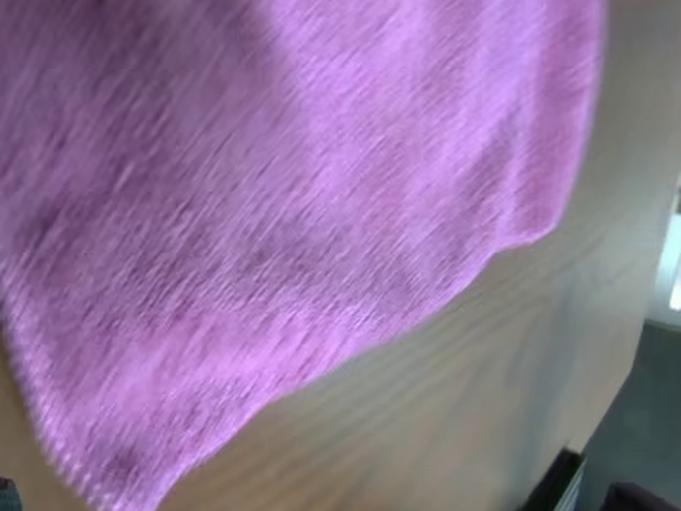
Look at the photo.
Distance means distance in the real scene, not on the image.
Give me the direct distance from the point at <408, 213> to the point at <247, 154>.

8 cm.

What distance is the point at <111, 79> from the camera at?

11 cm.

How far off is the point at <423, 81> from whoever took this picture?

20 cm.

When you look at this photo, can you tell me which of the two, the point at <98, 347> or the point at <20, 113>, is positioned farther away from the camera that took it?

The point at <98, 347>.

how far away is the point at <247, 154> from the camera in this shot

14 cm.

